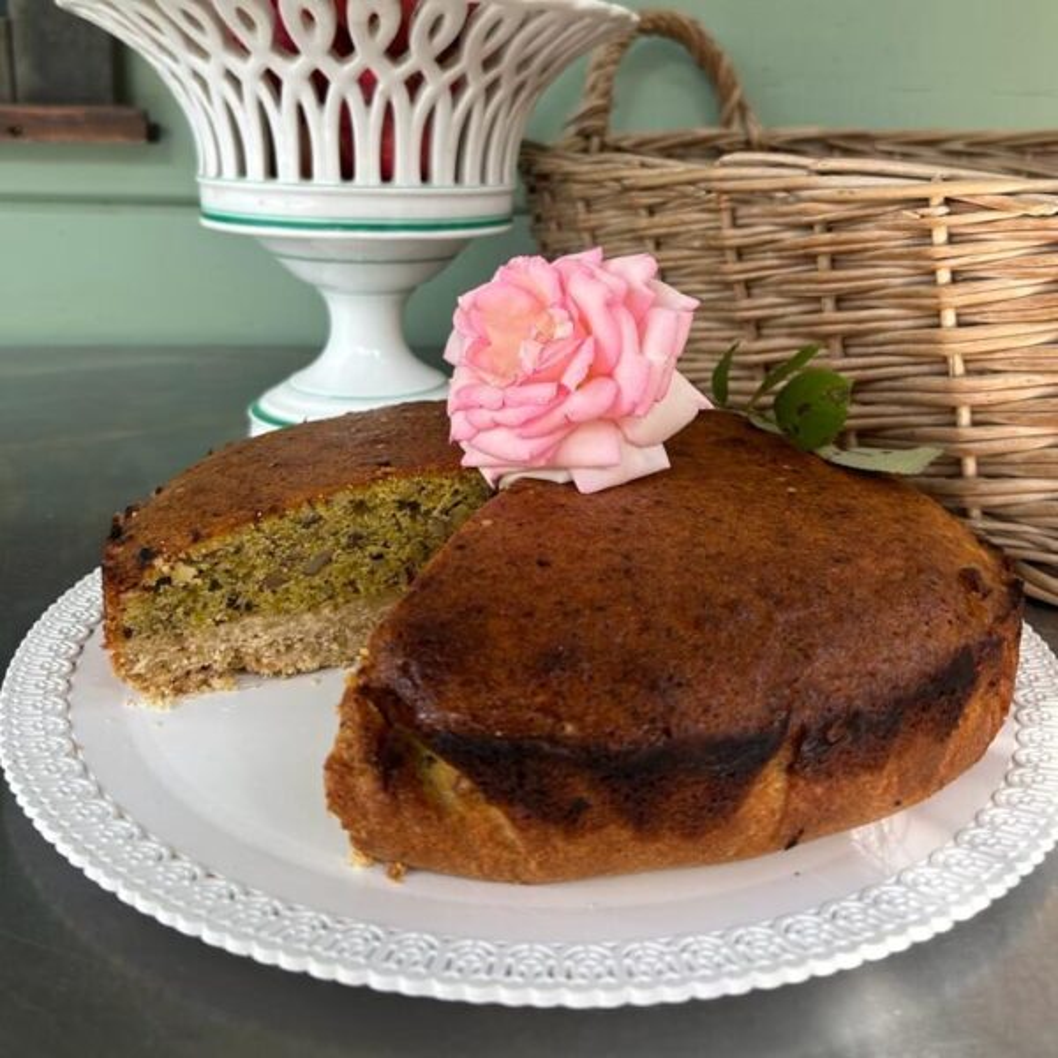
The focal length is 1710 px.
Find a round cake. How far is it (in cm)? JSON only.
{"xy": [584, 637], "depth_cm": 45.4}
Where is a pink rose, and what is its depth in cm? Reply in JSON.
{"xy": [572, 369], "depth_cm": 49.3}
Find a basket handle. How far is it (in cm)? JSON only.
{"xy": [699, 52], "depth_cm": 80.6}
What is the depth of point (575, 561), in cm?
47.7
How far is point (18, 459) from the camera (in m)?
0.736
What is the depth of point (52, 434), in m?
0.767
